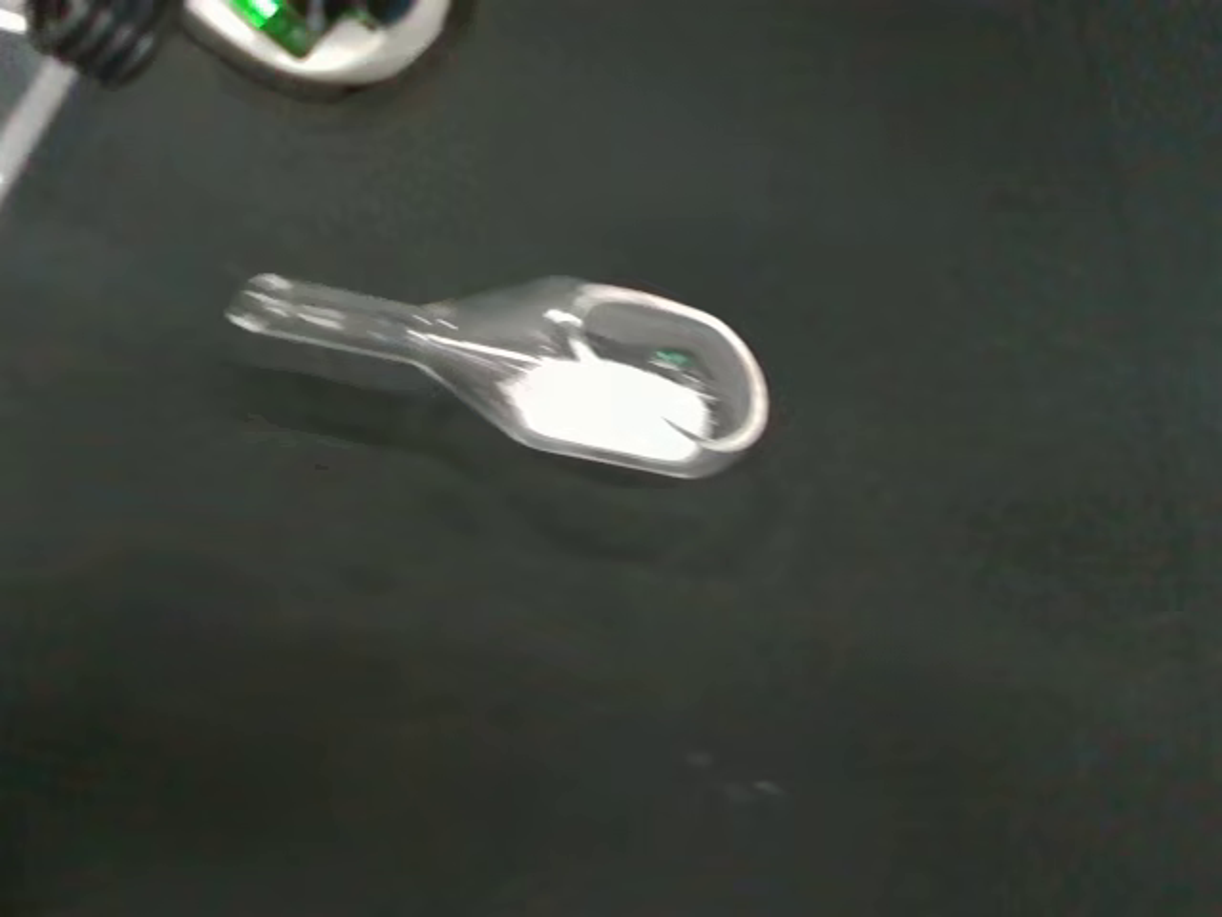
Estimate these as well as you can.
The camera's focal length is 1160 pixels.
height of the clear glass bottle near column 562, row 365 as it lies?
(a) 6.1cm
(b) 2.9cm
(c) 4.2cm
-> b
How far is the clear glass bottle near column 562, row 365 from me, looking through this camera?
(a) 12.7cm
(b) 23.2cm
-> b
